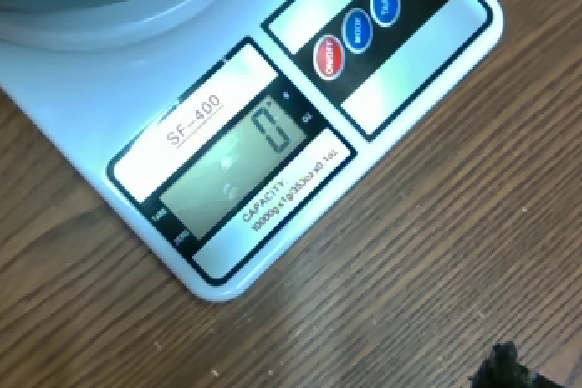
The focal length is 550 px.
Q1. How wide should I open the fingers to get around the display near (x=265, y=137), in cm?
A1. 2 cm.

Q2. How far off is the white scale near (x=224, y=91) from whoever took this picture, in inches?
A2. 7 in.

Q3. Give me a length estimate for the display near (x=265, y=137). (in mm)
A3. 51 mm.

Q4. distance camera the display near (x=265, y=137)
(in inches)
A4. 7 in.

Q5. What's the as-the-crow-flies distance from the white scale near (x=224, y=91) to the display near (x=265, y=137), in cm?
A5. 2 cm.

